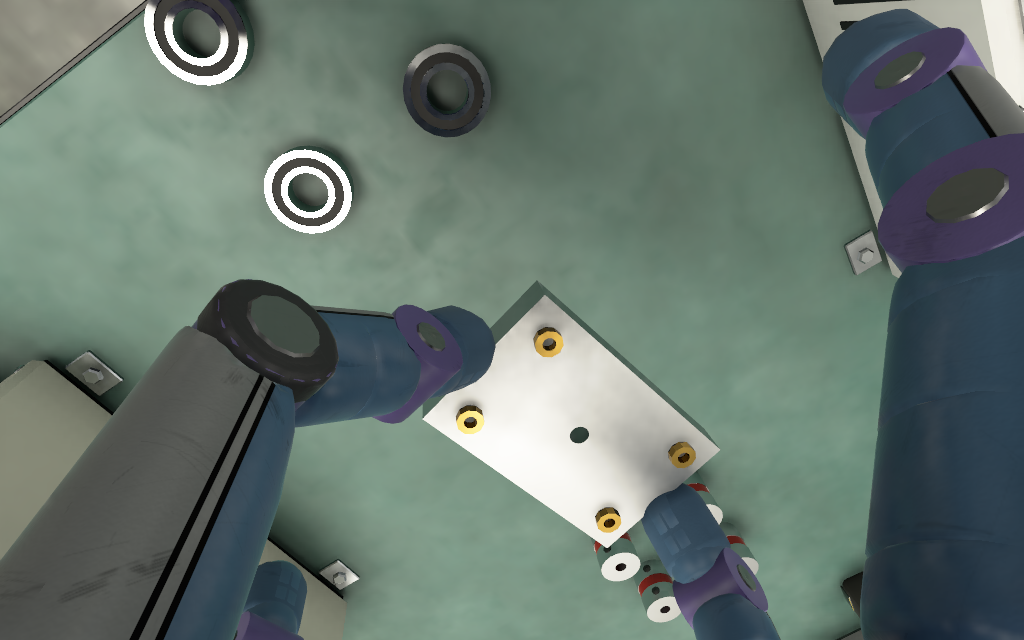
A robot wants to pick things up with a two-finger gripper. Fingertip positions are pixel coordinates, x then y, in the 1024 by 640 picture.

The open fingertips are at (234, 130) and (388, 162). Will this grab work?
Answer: No

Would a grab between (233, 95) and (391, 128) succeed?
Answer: No

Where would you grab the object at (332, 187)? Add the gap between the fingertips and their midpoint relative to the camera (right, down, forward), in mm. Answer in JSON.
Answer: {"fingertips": [[255, 145], [364, 225]], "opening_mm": 64, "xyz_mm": [-102, -68, 301]}

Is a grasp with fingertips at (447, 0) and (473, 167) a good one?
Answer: Yes

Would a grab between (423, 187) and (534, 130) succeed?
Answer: No

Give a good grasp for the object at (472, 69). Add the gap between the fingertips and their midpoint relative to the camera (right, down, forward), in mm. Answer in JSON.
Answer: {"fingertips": [[384, 110], [507, 71]], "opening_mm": 63, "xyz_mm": [-32, -113, 289]}

